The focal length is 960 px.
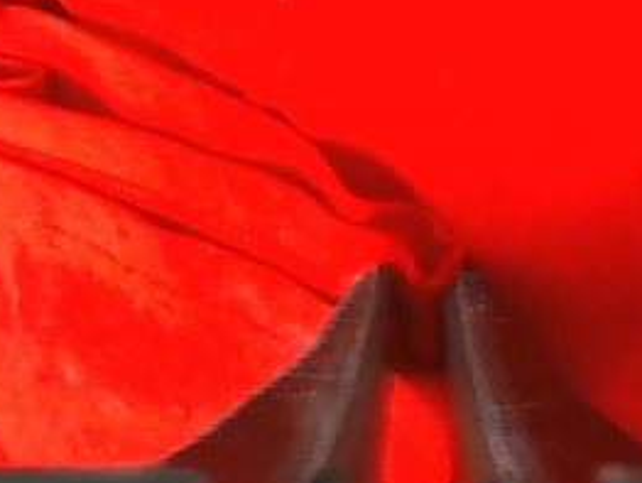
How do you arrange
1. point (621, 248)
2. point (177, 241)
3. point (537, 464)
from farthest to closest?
point (177, 241)
point (621, 248)
point (537, 464)

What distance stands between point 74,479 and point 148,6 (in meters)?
0.147

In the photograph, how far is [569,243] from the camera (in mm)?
141

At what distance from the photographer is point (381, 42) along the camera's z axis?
15.1 cm

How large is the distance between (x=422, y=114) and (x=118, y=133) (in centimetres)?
6.2

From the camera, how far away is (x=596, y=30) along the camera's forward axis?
0.428ft

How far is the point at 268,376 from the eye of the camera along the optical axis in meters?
0.183

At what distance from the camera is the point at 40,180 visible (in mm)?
198

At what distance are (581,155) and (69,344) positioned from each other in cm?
11.9

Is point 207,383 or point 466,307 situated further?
point 207,383

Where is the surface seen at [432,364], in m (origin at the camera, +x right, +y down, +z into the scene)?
(0.019, 0.020, 0.161)

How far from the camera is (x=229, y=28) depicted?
166mm

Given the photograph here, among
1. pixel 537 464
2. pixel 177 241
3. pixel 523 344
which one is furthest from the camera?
pixel 177 241

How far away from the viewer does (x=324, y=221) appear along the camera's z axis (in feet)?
0.537

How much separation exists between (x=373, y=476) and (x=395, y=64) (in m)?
0.066

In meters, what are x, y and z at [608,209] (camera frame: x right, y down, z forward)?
(0.042, -0.005, 0.135)

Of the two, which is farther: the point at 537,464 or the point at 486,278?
the point at 486,278

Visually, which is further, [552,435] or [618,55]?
[618,55]

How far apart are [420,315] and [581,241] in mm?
31

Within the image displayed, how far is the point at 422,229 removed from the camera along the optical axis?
15.4 centimetres

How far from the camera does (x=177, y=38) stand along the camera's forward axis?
17.2cm

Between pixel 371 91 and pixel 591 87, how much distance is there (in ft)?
0.122

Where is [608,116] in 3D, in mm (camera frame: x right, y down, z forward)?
(41, -18, 132)
